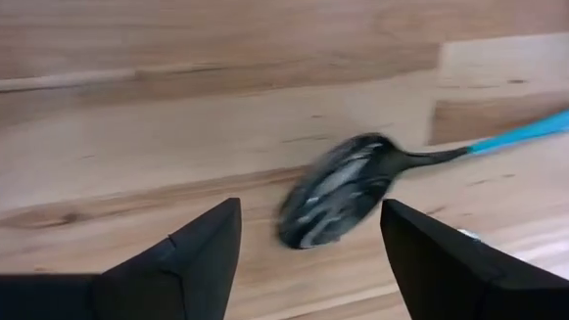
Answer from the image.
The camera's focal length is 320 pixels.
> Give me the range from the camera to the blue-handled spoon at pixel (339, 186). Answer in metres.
0.116m or so.
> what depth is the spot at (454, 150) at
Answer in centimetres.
The spot at (454, 150) sits about 14.4cm away.
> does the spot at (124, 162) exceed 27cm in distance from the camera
No
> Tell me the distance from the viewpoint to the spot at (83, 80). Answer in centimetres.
Close to 10.1cm.
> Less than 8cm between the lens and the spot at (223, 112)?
No
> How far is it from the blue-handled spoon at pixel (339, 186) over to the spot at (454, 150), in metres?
My estimate is 0.066m.
